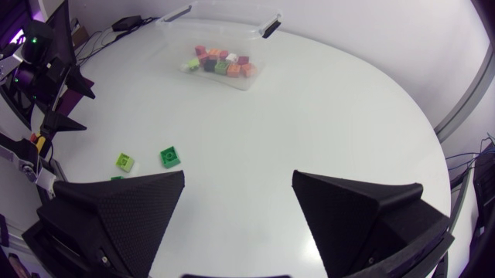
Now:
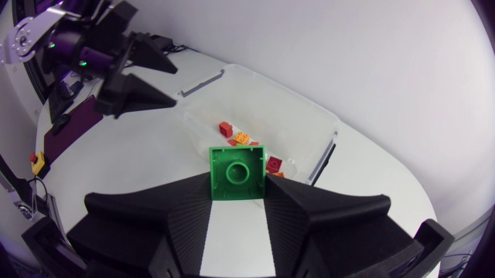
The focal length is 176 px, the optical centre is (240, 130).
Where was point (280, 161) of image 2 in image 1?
[247, 57]
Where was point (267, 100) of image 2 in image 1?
[226, 16]
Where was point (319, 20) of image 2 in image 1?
out of view
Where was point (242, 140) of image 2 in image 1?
[214, 53]
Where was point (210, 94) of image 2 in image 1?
[184, 23]
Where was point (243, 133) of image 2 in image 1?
[214, 49]
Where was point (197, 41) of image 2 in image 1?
[163, 10]
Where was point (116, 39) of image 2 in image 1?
moved
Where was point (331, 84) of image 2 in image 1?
[280, 8]
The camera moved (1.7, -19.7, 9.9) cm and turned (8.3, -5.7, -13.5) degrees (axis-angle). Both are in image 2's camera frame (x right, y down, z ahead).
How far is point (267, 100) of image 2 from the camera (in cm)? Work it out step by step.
In image 1: (226, 16)
Lens distortion: too large to triangulate
Depth ~ 38.1 cm
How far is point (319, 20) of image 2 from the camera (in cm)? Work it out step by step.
In image 1: out of view, so can't triangulate
Depth ~ 41.1 cm
